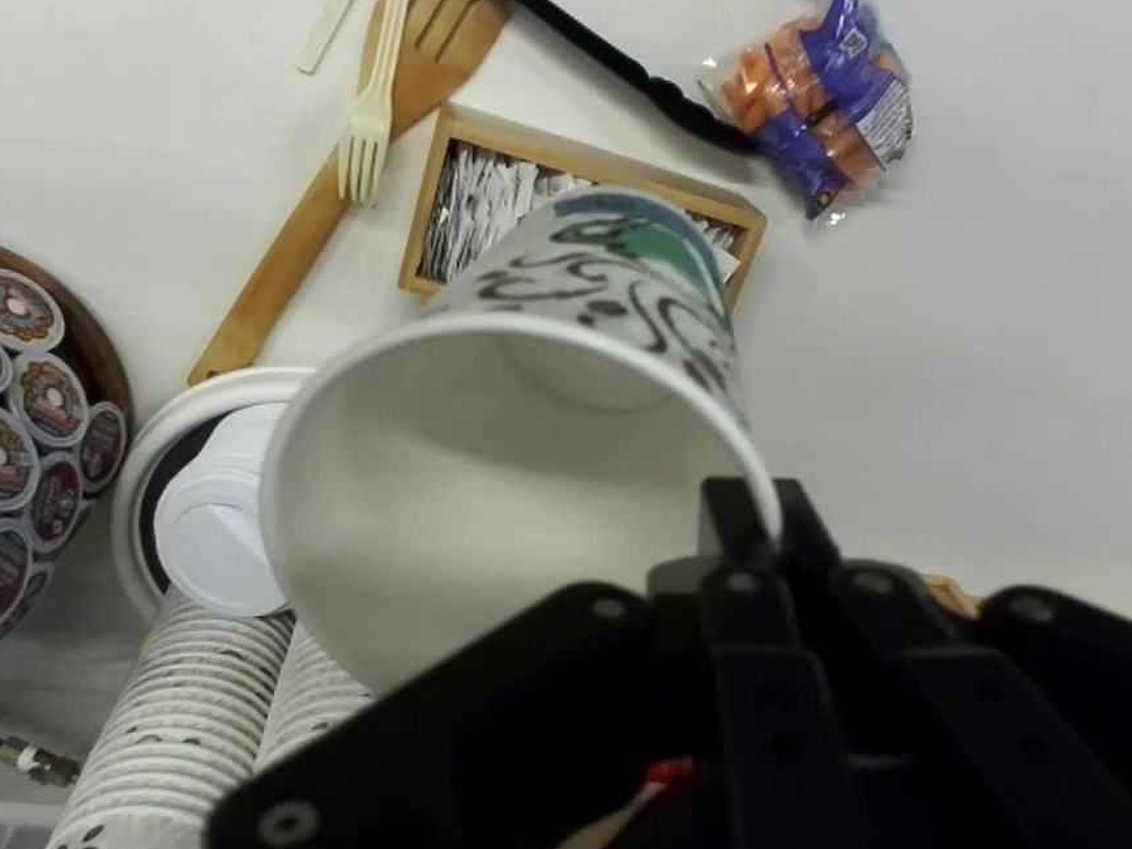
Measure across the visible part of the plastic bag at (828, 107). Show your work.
True size ~ 8.2 cm
Edges: (760, 147), (902, 65)
Size in the image = sqrt((902 - 760)**2 + (147 - 65)**2) = 164 px
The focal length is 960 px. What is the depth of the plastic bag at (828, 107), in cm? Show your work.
Depth = focal length * true size / size in the image = 960 * 8.2 / 164 = 48.0 cm
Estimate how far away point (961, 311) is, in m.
0.589
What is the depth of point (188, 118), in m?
0.503
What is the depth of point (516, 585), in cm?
20.9
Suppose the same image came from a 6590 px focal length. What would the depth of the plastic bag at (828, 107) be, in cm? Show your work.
Depth = focal length * true size / size in the image = 6590 * 8.2 / 164 = 329.5 cm
